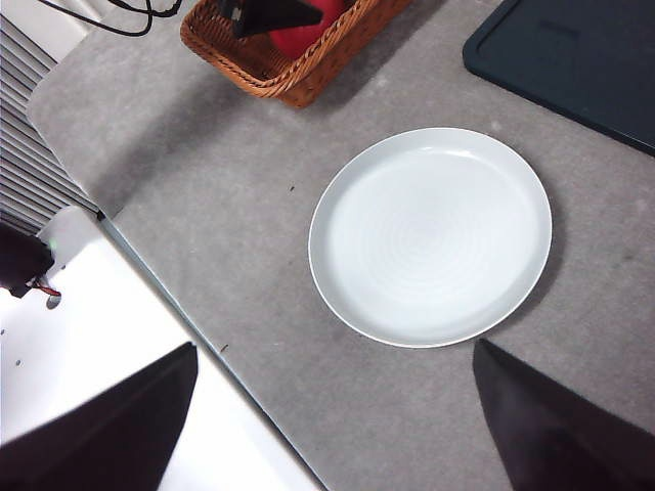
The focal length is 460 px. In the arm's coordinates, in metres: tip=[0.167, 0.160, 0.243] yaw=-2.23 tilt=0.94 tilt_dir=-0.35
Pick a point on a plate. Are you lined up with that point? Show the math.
Plate: pixel (431, 230)
Spot straight below the gripper: (462, 443)
Error right in the picture ≈ -0.002 m
Error up in the picture ≈ 0.155 m
Picture right, in the arm's axes = (cos(yaw), sin(yaw)) = (cos(-2.23), sin(-2.23)) = (-0.612, -0.790)
Picture up, in the arm's axes = (-sin(yaw), cos(yaw)) = (0.790, -0.612)
Move = error right * picture right + error up * picture up = -0.002 * (-0.612, -0.790) + 0.155 * (0.790, -0.612) = (0.124, -0.093) m
Target = tip + move = (0.167, 0.160) + (0.124, -0.093) = (0.291, 0.067) m
Distance to move = sqrt(0.124^2 + (-0.093)^2) = 0.155 m
Lined up (within 0.02 m)? 0.155 >= 0.02, so no
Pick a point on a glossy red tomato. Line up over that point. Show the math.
Glossy red tomato: pixel (292, 41)
Spot straight below the gripper: (462, 443)
Error right in the picture ≈ -0.108 m
Error up in the picture ≈ 0.360 m
Picture right, in the arm's axes = (cos(yaw), sin(yaw)) = (cos(-2.23), sin(-2.23)) = (-0.612, -0.790)
Picture up, in the arm's axes = (-sin(yaw), cos(yaw)) = (0.790, -0.612)
Move = error right * picture right + error up * picture up = -0.108 * (-0.612, -0.790) + 0.360 * (0.790, -0.612) = (0.350, -0.135) m
Target = tip + move = (0.167, 0.160) + (0.350, -0.135) = (0.517, 0.025) m
Distance to move = sqrt(0.350^2 + (-0.135)^2) = 0.375 m
Lined up already (within 0.02 m)? 0.375 >= 0.02, so no
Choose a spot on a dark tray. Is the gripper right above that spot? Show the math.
Dark tray: pixel (578, 56)
Spot straight below the gripper: (462, 443)
Error right in the picture ≈ 0.133 m
Error up in the picture ≈ 0.289 m
Picture right, in the arm's axes = (cos(yaw), sin(yaw)) = (cos(-2.23), sin(-2.23)) = (-0.612, -0.790)
Picture up, in the arm's axes = (-sin(yaw), cos(yaw)) = (0.790, -0.612)
Move = error right * picture right + error up * picture up = 0.133 * (-0.612, -0.790) + 0.289 * (0.790, -0.612) = (0.147, -0.282) m
Target = tip + move = (0.167, 0.160) + (0.147, -0.282) = (0.314, -0.122) m
Distance to move = sqrt(0.147^2 + (-0.282)^2) = 0.318 m
Lined up (within 0.02 m)? 0.318 >= 0.02, so no
